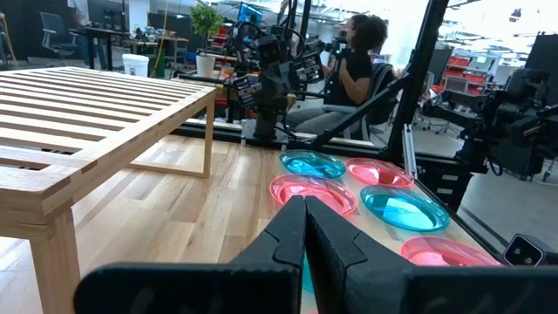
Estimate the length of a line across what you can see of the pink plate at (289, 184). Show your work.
Physical size ≈ 16.8 cm
Edges: (269, 185), (356, 200)
Size in pixels = √((356 − 269)² + (200 − 185)²) = 88 px
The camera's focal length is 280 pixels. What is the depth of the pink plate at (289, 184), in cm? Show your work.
Distance = focal length × physical size ÷ size in pixels = 280 × 16.8 ÷ 88 = 53.5 cm
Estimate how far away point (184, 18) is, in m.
4.726
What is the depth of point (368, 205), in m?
0.521
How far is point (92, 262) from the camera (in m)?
0.313
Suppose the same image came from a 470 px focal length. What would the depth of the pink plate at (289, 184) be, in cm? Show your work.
Distance = focal length × physical size ÷ size in pixels = 470 × 16.8 ÷ 88 = 89.7 cm
